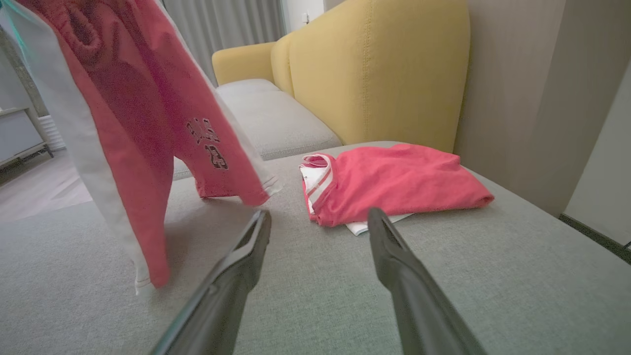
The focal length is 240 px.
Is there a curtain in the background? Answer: Yes, a grey one.
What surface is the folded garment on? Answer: It is lying on a grey, fabric-like surface.
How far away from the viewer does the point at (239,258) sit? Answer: Roughly 3 inches.
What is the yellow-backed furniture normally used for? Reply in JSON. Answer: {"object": "sofa", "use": "sitting or lounging"}
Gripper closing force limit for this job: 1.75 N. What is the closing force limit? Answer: 1.75 N
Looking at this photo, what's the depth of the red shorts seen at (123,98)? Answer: Roughly 8 inches.
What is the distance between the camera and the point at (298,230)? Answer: Roughly 10 inches.
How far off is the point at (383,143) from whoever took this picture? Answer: Roughly 20 inches.
